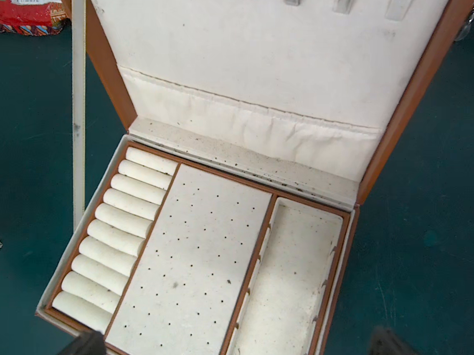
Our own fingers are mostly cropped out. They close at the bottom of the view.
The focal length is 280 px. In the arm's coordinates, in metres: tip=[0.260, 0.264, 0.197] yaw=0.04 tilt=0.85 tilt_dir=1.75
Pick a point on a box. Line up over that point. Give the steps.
Box: pixel (269, 56)
Where the gripper would land: (261, 326)
Offset right in the image ≈ 0.016 m
Offset up in the image ≈ 0.161 m
Image right, in the arm's axes = (cos(yaw), sin(yaw)) = (cos(0.04), sin(0.04)) = (0.999, 0.040)
Image up, in the arm's axes = (-sin(yaw), cos(yaw)) = (-0.040, 0.999)
Move = offset right × image right + offset up × image up = 0.016 × (0.999, 0.040) + 0.161 × (-0.040, 0.999) = (0.010, 0.161) m
New position = tip + move = (0.260, 0.264) + (0.010, 0.161) = (0.270, 0.425) m
Distance to move = √(0.010² + 0.161²) = 0.161 m
Lined up already (within 0.02 m)? 0.161 ≥ 0.02, so no
